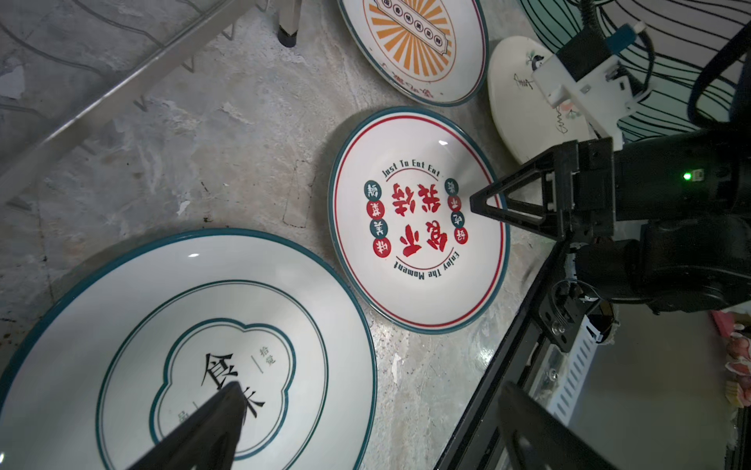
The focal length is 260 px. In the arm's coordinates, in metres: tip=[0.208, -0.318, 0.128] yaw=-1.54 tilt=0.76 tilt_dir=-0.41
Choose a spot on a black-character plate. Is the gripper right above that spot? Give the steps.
Black-character plate: pixel (183, 326)
Where the gripper would land: (308, 343)
Gap right in the image ≈ -0.084 m
Gap up in the image ≈ 0.015 m
Image right, in the arm's axes = (cos(yaw), sin(yaw)) = (cos(-1.54), sin(-1.54)) = (0.031, -1.000)
Image up, in the arm's axes = (-sin(yaw), cos(yaw)) = (1.000, 0.031)
Move = gap right × image right + gap up × image up = -0.084 × (0.031, -1.000) + 0.015 × (1.000, 0.031) = (0.012, 0.084) m
Goal = tip + move = (0.208, -0.318) + (0.012, 0.084) = (0.220, -0.234) m
Distance to move = √(0.012² + 0.084²) = 0.085 m
Lined up (within 0.02 m)? 0.085 ≥ 0.02, so no
